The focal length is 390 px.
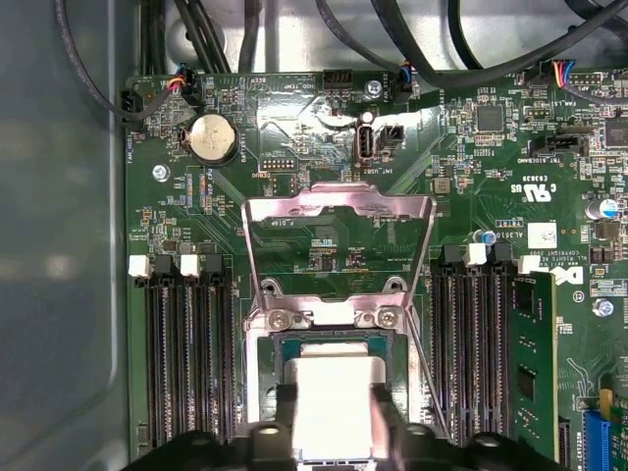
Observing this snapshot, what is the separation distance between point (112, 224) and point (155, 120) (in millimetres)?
49

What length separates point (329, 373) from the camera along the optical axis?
0.164 metres

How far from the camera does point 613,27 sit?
170 mm

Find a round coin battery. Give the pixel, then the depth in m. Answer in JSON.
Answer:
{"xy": [213, 137], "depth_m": 0.166}

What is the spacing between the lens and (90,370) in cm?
14.7

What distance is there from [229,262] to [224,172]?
40 mm

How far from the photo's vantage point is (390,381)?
0.169m

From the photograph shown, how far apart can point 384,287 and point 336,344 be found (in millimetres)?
32

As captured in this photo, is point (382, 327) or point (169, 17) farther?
point (169, 17)

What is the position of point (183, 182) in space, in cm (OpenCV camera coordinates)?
(-5.6, -2.5, 17.2)

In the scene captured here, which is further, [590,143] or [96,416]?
[590,143]

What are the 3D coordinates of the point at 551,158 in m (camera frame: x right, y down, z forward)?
(0.107, -0.036, 0.173)

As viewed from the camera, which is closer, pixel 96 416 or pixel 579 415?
pixel 96 416

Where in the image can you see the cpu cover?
(339,201)

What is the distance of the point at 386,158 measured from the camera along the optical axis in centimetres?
17.2

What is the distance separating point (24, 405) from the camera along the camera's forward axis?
11.2cm

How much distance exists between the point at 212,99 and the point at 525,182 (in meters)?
0.144

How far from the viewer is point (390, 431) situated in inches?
4.49

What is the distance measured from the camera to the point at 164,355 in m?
0.169
